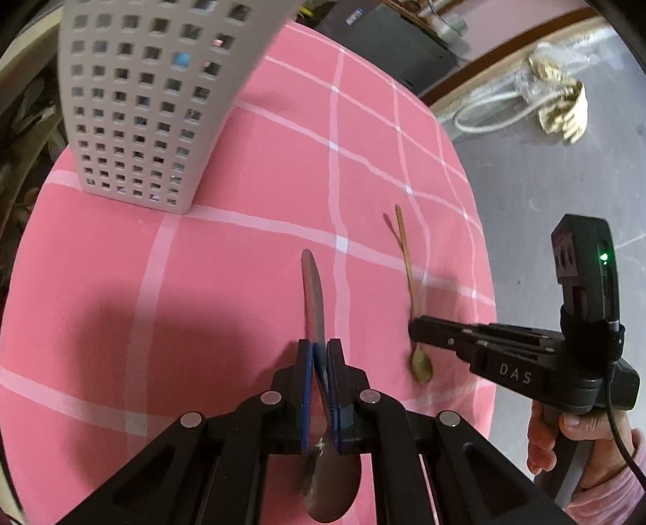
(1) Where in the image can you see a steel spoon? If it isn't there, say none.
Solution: (314,290)
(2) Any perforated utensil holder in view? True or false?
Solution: True.
